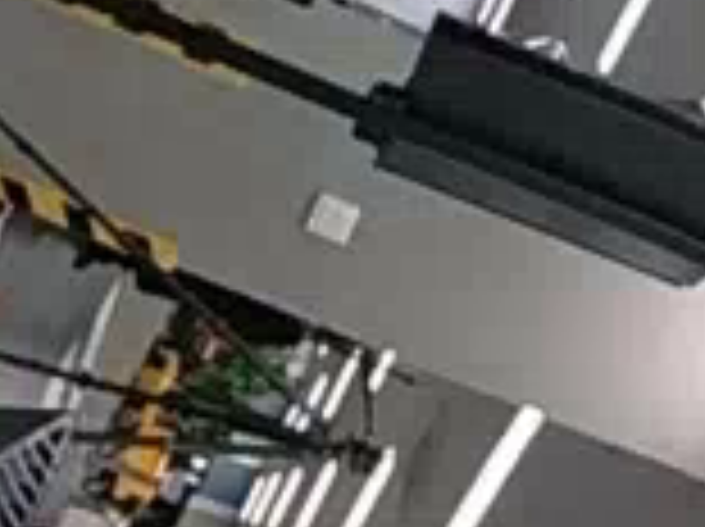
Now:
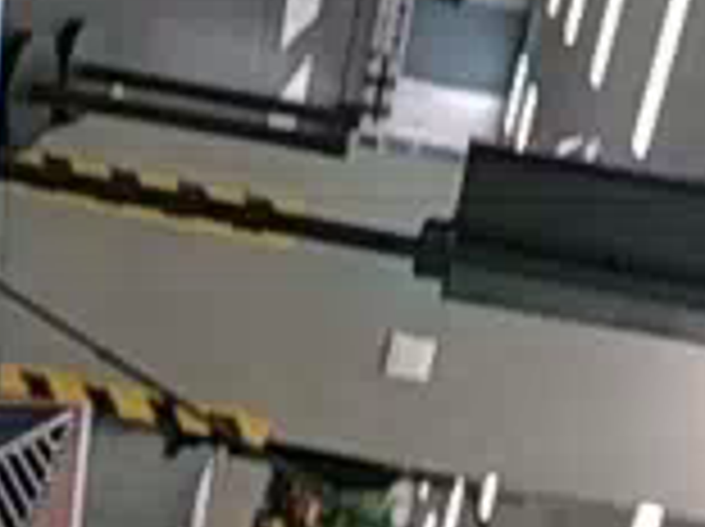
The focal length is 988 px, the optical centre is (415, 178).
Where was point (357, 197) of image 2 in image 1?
[312, 48]
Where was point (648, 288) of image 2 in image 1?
[579, 197]
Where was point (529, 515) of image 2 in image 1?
[418, 394]
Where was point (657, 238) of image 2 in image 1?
[600, 150]
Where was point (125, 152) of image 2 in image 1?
out of view
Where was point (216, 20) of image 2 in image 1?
out of view
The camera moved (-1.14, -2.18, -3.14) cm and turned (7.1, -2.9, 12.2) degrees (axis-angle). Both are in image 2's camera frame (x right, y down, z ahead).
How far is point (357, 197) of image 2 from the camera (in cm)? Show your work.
Match in image 1: (312, 48)
Lens distortion: small
With the camera's turn undone = (312, 48) rotated by (-7.1, 2.9, -12.2) degrees = (351, 190)
Parallax in y = 190 − 197 = -7 px, too small to triangulate
Estimated depth ≈ 287.5 cm
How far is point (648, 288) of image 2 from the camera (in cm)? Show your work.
Match in image 1: (579, 197)
Lens distortion: small
With the camera's turn undone = (579, 197) rotated by (-7.1, 2.9, -12.2) degrees = (646, 279)
Parallax in y = 279 − 288 = -9 px, too small to triangulate
Estimated depth ≈ 186.8 cm
